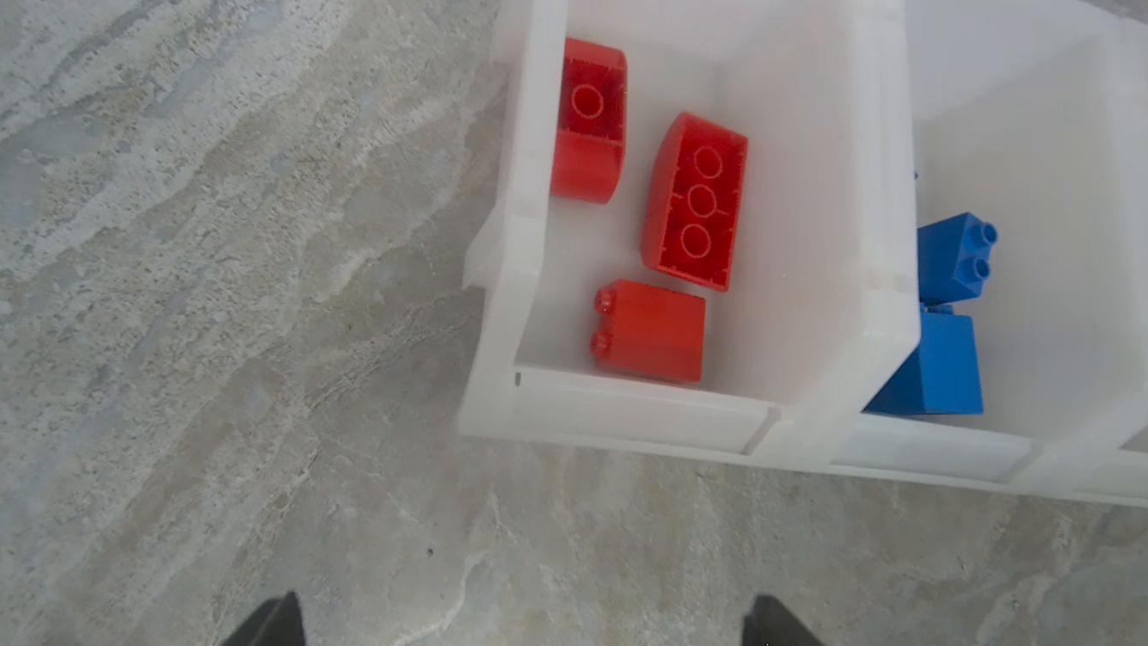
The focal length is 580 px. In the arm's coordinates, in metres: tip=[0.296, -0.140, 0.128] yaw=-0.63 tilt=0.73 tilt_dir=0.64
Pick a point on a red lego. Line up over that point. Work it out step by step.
Red lego: at (692, 213)
Spot straight below the gripper: (429, 526)
Error right in the picture ~ 0.096 m
Error up in the picture ~ 0.109 m
Picture right, in the arm's axes = (cos(yaw), sin(yaw)) = (cos(-0.63), sin(-0.63)) = (0.808, -0.589)
Picture up, in the arm's axes = (-sin(yaw), cos(yaw)) = (0.589, 0.808)
Move = error right * picture right + error up * picture up = 0.096 * (0.808, -0.589) + 0.109 * (0.589, 0.808) = (0.142, 0.032) m
New position = tip + move = (0.296, -0.140) + (0.142, 0.032) = (0.438, -0.108) m
Distance to move = sqrt(0.142**2 + 0.032**2) = 0.146 m
Lined up already (within 0.02 m)? 0.146 >= 0.02, so no
